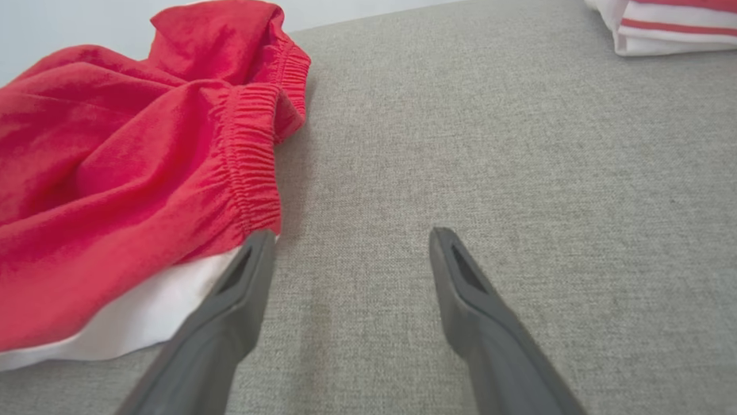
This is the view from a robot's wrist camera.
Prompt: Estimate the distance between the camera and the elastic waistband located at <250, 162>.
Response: 14.1 centimeters

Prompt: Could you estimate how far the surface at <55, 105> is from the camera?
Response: 16.6 centimeters

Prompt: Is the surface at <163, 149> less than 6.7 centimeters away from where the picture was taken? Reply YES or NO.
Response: NO

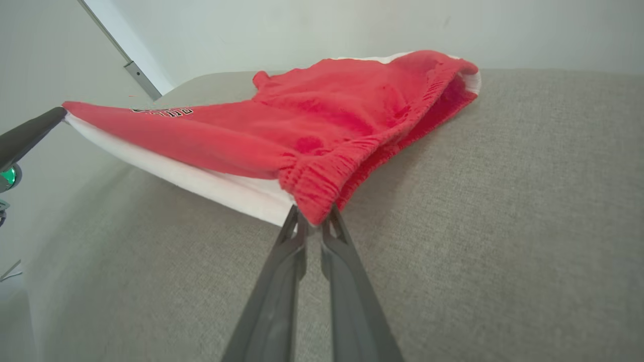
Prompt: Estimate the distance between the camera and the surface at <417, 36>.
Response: 40.6 centimeters

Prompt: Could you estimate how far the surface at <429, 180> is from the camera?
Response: 16.9 centimeters

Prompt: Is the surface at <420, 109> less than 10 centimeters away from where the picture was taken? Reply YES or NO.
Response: NO

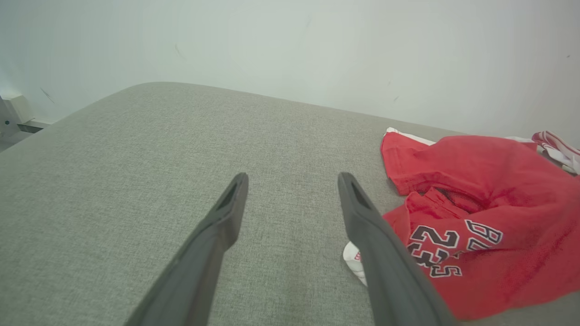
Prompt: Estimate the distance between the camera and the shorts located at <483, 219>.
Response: 16.3 centimeters

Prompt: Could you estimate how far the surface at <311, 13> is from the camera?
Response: 54.2 centimeters

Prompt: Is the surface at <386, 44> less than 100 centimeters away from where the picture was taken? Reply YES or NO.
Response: YES

